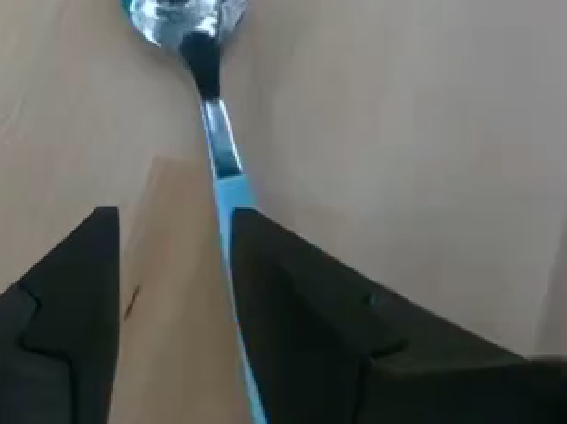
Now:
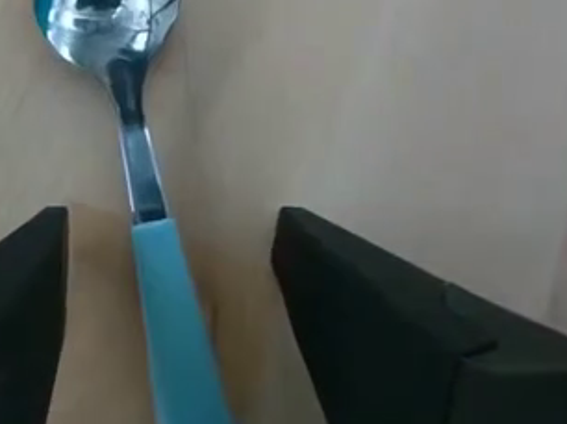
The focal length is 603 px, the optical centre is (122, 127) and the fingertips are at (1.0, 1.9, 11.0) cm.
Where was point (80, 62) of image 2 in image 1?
[163, 46]
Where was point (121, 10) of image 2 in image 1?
[193, 0]
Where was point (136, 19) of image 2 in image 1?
[206, 7]
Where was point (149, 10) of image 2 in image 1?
out of view
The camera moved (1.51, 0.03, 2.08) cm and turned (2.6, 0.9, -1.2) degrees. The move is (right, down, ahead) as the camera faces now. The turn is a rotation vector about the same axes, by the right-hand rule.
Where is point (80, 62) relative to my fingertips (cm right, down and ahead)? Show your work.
Same point in image 1: (163, 46)
Lens distortion: small
Without the rotation = (163, 46) rotated by (-2.6, -0.9, 1.2) degrees = (155, 75)
Shift in x = 155 − 80 = 75 px
Pixels from centre = 155 − 122 = 33 px
Depth = (focal length × move right − pixels from centre × move ahead) / shift = (603 × 1.51 − 33 × 2.08) / 75 = (910.53 − 68.64) / 75 = 841.89 / 75 = 11.2 cm
Right of the camera = (x − centre x) × depth / focal length = (80 − 122) × 11.2 / 603 = -0.8 cm
Down from the camera = (y − centre y) × depth / focal length = (62 − 127) × 11.2 / 603 = -1.2 cm
From the fingertips = (right, down, depth) − fingertips = (-0.8, -1.2, 11.2) − (1.0, 1.9, 11.0) = (-1.8, -3.1, 0.2) cm
If I closed now, would that point be between the fingertips? no
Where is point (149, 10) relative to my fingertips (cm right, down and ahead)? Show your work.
Same point in image 1: out of view, so can't triangulate
Depth ≈ 10.5 cm
Right of the camera = (x − centre x) × depth / focal length = (149 − 122) × 10.5 / 603 = 0.5 cm
Down from the camera = (y − centre y) × depth / focal length = (10 − 127) × 10.5 / 603 = -2.0 cm
From the fingertips = (right, down, depth) − fingertips = (0.5, -2.0, 10.5) − (1.0, 1.9, 11.0) = (-0.5, -3.9, -0.5) cm
If I closed now, would that point be between the fingertips? no
